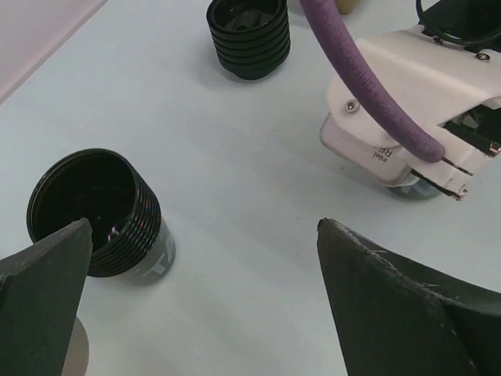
Query: Lateral offset, tool tip to the lidless black cup @ (x=95, y=185)? In cm, please. Leave out the unit. Count right as positive.
Result: -9.3
Query: depth of the lidless black cup @ (x=95, y=185)
In cm, please. Leave out the unit.
Result: 32.8
